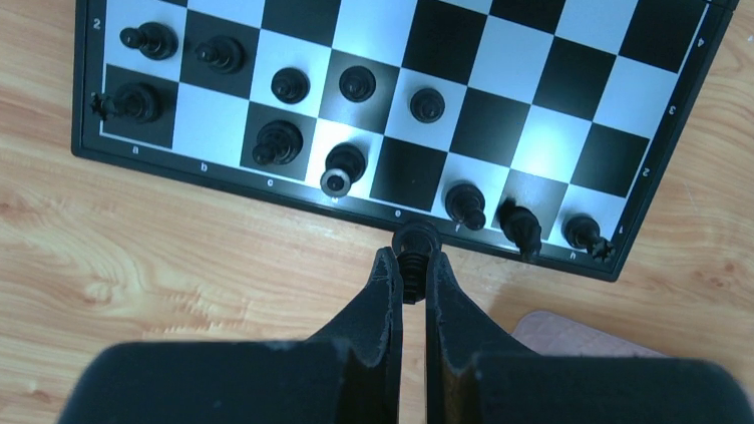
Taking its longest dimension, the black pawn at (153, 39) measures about 2 cm.
